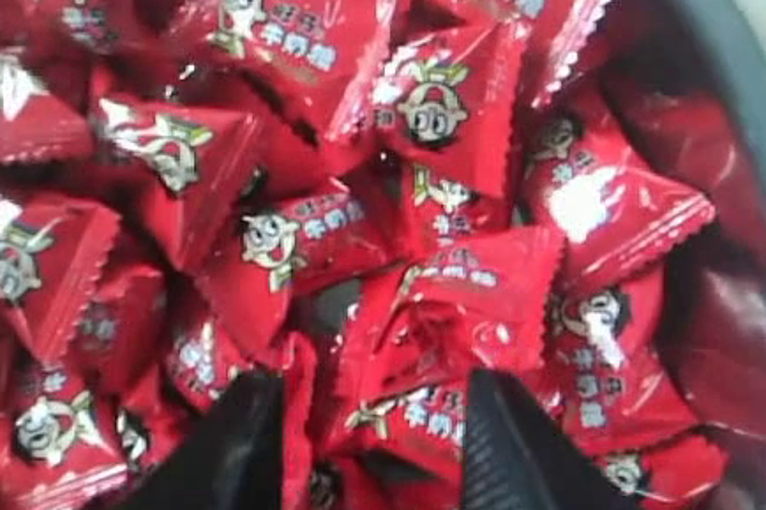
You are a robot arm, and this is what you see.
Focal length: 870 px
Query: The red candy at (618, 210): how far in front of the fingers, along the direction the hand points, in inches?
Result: 1.8 in.
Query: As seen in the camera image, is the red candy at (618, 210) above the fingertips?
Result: Yes.
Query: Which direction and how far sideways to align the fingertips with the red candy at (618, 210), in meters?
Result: Right: 0.045 m.
